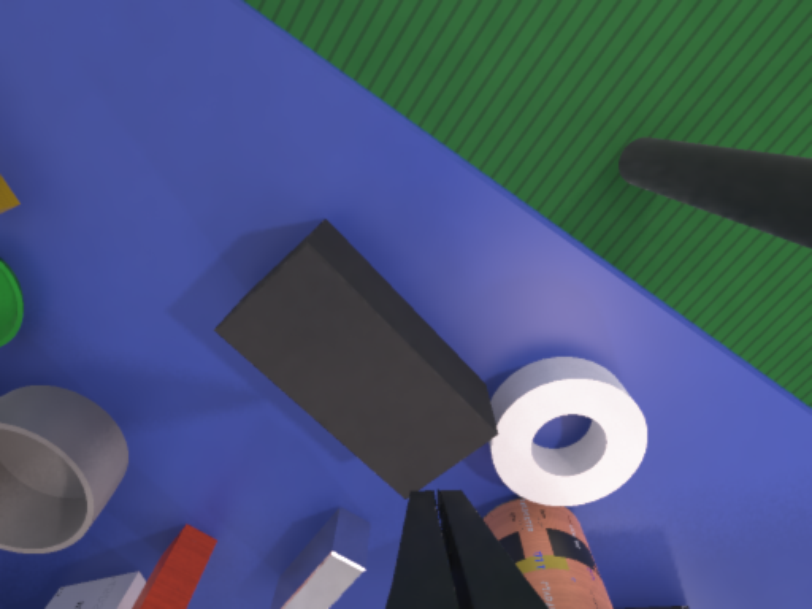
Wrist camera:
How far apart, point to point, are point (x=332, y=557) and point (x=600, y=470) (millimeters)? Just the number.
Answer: 125
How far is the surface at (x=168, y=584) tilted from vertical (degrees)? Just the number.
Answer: 0
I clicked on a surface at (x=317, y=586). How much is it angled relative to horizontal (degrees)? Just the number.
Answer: 1
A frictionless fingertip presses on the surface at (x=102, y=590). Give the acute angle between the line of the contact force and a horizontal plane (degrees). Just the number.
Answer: 0
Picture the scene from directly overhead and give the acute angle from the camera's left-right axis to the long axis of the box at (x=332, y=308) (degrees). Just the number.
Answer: 48
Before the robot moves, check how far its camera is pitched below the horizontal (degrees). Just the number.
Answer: 69
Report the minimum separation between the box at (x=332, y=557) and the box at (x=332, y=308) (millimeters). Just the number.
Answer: 51
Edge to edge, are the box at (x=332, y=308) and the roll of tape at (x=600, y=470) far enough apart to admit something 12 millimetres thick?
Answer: No
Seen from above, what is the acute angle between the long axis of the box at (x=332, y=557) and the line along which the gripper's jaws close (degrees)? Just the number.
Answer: 54
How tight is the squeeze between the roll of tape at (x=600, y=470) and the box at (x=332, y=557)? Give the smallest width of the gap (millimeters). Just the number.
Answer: 75
